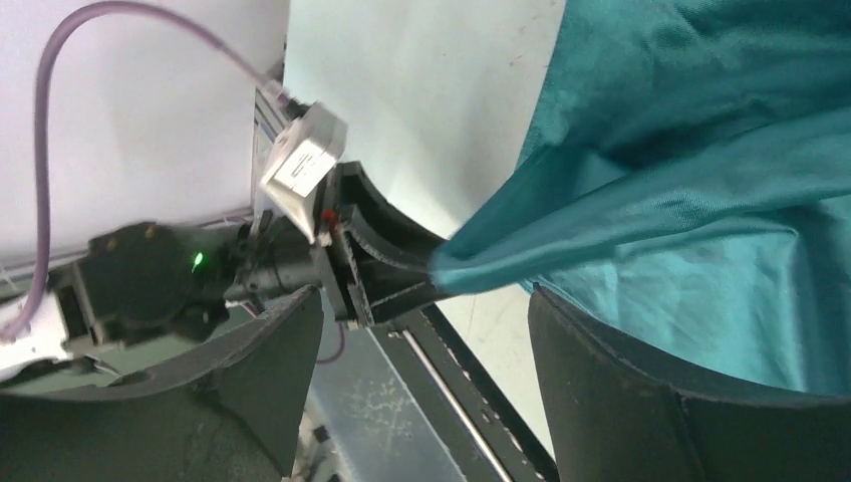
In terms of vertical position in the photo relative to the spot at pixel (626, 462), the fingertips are further up.
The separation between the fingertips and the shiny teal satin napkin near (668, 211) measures 0.112 m.
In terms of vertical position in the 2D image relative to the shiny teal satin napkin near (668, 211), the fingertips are further down.
